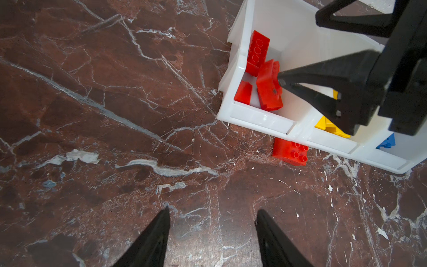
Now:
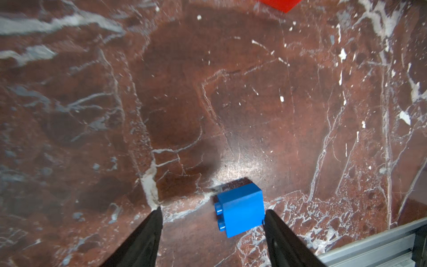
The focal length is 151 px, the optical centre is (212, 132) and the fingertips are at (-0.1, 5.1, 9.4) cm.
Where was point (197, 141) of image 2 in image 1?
[248, 242]
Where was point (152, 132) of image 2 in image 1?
[224, 234]
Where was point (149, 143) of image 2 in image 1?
[221, 241]
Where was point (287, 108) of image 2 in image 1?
[301, 222]
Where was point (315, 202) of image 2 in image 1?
out of view
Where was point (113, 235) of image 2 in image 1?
out of view
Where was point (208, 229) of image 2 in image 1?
out of view
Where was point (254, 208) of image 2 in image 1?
out of view
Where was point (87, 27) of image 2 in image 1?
[202, 173]
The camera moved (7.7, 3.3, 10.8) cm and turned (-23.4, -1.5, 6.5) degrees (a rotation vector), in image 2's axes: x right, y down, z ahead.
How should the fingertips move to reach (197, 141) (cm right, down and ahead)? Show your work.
Same point in image 1: (248, 242)
Lens distortion: small
With the camera's turn undone = (248, 242) rotated by (23.4, 1.5, -6.5) degrees = (253, 163)
Disparity in x = 253 − 197 = 56 px
Pixels from centre = 253 − 212 = 41 px
Depth = (focal length × move right − pixels from centre × move ahead) ÷ disparity = (151 × 7.7 − 41 × 10.8) ÷ 56 = (1162.7 − 442.8) ÷ 56 = 719.9 ÷ 56 = 12.9 cm
Right of the camera = (x − centre x) × depth ÷ focal length = (197 − 212) × 12.9 ÷ 151 = -1.3 cm
Down from the camera = (y − centre y) × depth ÷ focal length = (141 − 132) × 12.9 ÷ 151 = 0.8 cm
From the fingertips = (right, down, depth) − fingertips = (-1.3, 0.8, 12.9) − (-0.1, 5.1, 9.4) = (-1.2, -4.3, 3.5) cm
Would closing now pinch that exact spot? no
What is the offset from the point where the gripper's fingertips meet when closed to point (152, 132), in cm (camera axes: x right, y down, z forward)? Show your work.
Same point in image 1: (224, 234)
Lens distortion: small
With the camera's turn undone = (224, 234) rotated by (23.4, 1.5, -6.5) degrees = (232, 159)
Disparity in x = 232 − 152 = 80 px
Pixels from centre = 232 − 212 = 20 px
Depth = (focal length × move right − pixels from centre × move ahead) ÷ disparity = (151 × 7.7 − 20 × 10.8) ÷ 80 = (1162.7 − 216) ÷ 80 = 946.7 ÷ 80 = 11.8 cm
Right of the camera = (x − centre x) × depth ÷ focal length = (152 − 212) × 11.8 ÷ 151 = -4.7 cm
Down from the camera = (y − centre y) × depth ÷ focal length = (132 − 132) × 11.8 ÷ 151 = 0.0 cm
From the fingertips = (right, down, depth) − fingertips = (-4.7, 0.0, 11.8) − (-0.1, 5.1, 9.4) = (-4.6, -5.1, 2.4) cm
Would closing now pinch that exact spot? no
